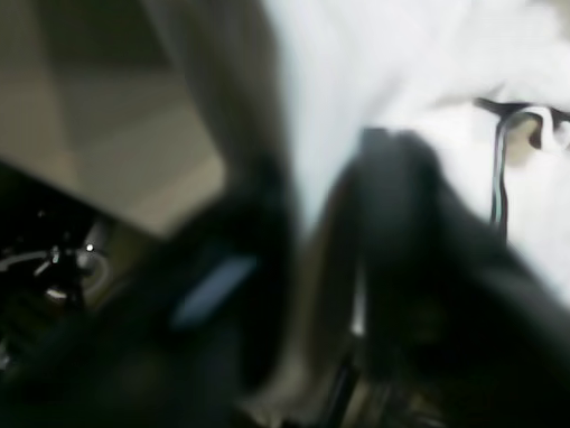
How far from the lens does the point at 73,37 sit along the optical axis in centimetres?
16.5

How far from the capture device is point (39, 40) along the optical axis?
15.9 centimetres

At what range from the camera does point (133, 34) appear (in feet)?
0.576

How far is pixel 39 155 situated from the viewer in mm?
165

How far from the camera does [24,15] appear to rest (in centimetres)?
15.6
